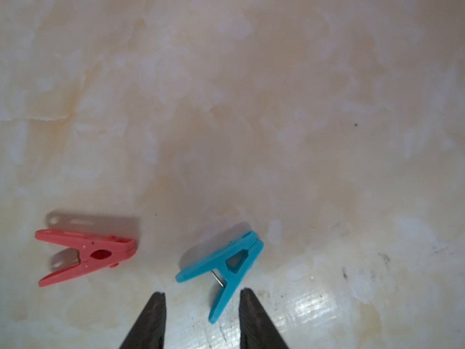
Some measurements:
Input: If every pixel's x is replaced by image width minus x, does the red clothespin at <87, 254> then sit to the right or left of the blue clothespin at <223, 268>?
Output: right
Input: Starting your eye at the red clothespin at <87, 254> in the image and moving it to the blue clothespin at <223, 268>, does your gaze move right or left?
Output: right
